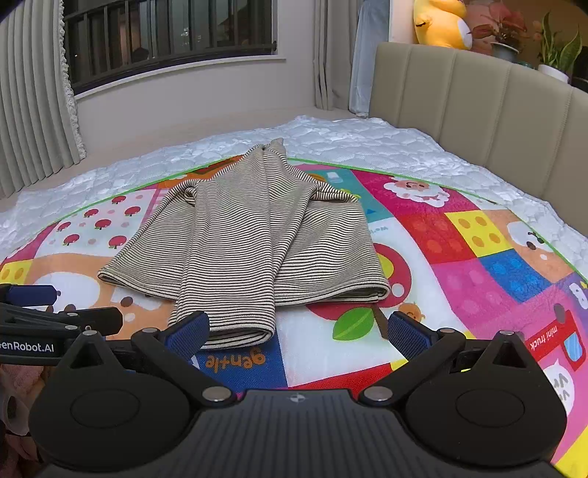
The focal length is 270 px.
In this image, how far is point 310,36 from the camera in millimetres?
1347

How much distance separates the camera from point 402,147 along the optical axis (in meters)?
0.66

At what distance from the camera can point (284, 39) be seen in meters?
1.32

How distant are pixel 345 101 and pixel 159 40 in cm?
123.1

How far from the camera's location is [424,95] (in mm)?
709

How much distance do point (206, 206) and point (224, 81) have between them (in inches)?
54.29

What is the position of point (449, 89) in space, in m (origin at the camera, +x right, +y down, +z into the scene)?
(0.448, -0.470, 0.621)

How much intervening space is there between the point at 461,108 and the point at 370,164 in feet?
1.27

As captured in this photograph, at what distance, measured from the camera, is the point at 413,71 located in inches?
27.88

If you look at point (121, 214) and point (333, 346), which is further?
point (121, 214)

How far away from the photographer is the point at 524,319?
230 millimetres

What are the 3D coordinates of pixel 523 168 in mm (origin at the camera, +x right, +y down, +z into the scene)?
(571, -201, 497)

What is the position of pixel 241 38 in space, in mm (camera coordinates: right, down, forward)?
(-342, -1269, 1276)

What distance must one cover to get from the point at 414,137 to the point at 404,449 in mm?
854

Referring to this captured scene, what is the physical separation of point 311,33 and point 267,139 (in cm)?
125.1

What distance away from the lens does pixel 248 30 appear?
126.0 centimetres

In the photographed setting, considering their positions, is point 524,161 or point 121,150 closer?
point 524,161

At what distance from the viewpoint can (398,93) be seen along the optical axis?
0.80m

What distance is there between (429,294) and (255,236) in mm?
205

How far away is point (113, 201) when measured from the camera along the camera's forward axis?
1.389ft

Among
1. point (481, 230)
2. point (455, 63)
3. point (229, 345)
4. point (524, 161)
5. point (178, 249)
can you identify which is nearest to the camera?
point (229, 345)

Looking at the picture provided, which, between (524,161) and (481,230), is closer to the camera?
(481,230)

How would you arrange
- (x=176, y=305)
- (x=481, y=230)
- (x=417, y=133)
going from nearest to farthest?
(x=176, y=305), (x=481, y=230), (x=417, y=133)
